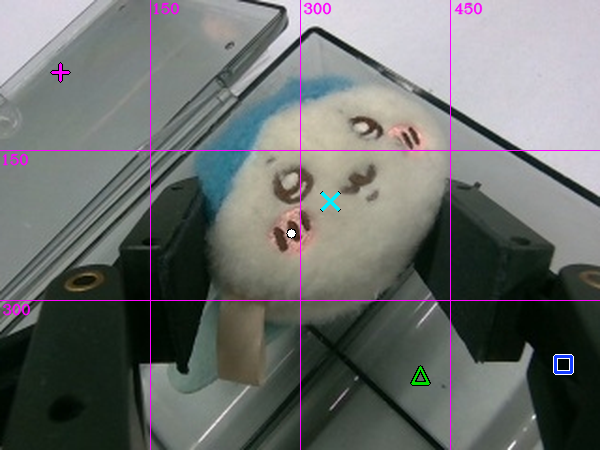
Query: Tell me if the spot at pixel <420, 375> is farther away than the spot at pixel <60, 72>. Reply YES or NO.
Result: NO
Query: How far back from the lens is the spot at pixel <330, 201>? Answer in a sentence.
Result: It's about 76 mm away.
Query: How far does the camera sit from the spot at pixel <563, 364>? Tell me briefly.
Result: About 63 mm from the camera.
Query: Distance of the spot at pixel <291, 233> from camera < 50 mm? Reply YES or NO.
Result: NO
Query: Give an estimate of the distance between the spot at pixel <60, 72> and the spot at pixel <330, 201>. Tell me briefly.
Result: About 173 mm apart.
